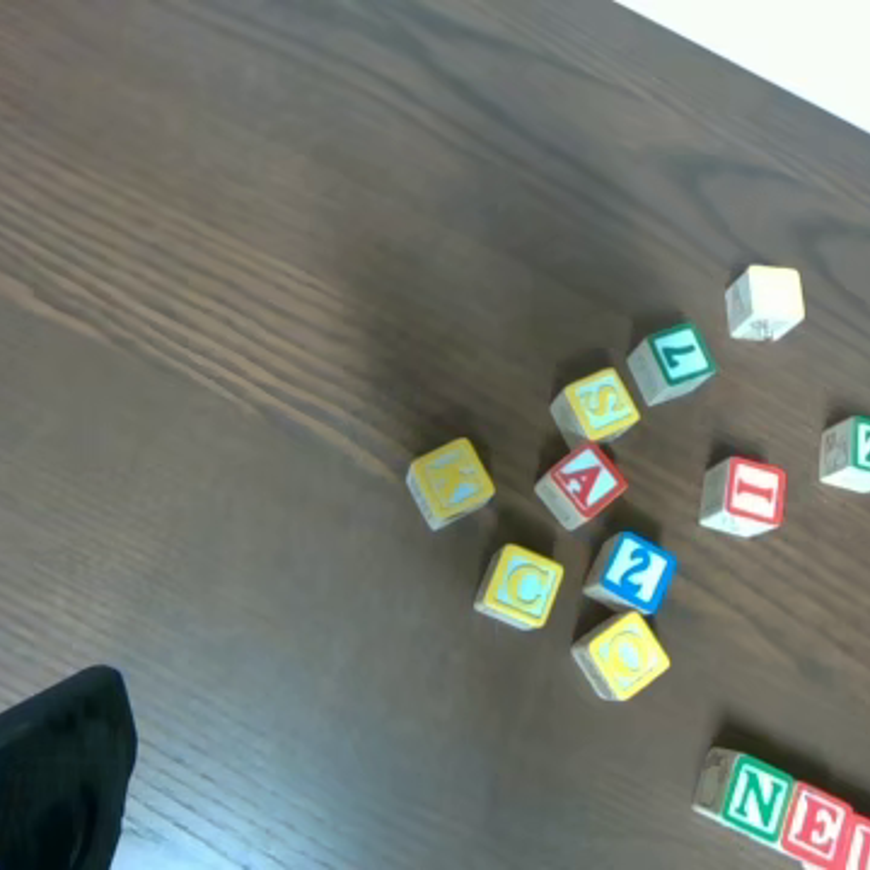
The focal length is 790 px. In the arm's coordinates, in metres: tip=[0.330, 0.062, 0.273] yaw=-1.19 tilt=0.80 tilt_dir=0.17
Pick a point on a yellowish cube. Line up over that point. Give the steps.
Yellowish cube: at (445, 474)
Going straight down, the gripper lands at: (368, 703)
Offset right in the image: about 0.028 m
Offset up in the image: about 0.101 m
Image right, in the arm's axes = (cos(yaw), sin(yaw)) = (cos(-1.19), sin(-1.19)) = (0.372, -0.928)
Image up, in the arm's axes = (-sin(yaw), cos(yaw)) = (0.928, 0.372)
Move = offset right * image right + offset up * image up = 0.028 * (0.372, -0.928) + 0.101 * (0.928, 0.372) = (0.104, 0.012) m
New position = tip + move = (0.330, 0.062) + (0.104, 0.012) = (0.434, 0.074) m
Distance to move = sqrt(0.104^2 + 0.012^2) = 0.105 m
Lined up before the move (within 0.02 m)? 0.105 >= 0.02, so no
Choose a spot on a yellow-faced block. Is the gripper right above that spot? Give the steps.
Yellow-faced block: at (523, 583)
Going straight down, the gripper lands at: (368, 703)
Offset right in the image: about 0.064 m
Offset up in the image: about 0.052 m
Image right, in the arm's axes = (cos(yaw), sin(yaw)) = (cos(-1.19), sin(-1.19)) = (0.372, -0.928)
Image up, in the arm's axes = (-sin(yaw), cos(yaw)) = (0.928, 0.372)
Move = offset right * image right + offset up * image up = 0.064 * (0.372, -0.928) + 0.052 * (0.928, 0.372) = (0.072, -0.040) m
New position = tip + move = (0.330, 0.062) + (0.072, -0.040) = (0.402, 0.022) m
Distance to move = sqrt(0.072^2 + (-0.040)^2) = 0.082 m
Lined up (within 0.02 m)? 0.082 >= 0.02, so no
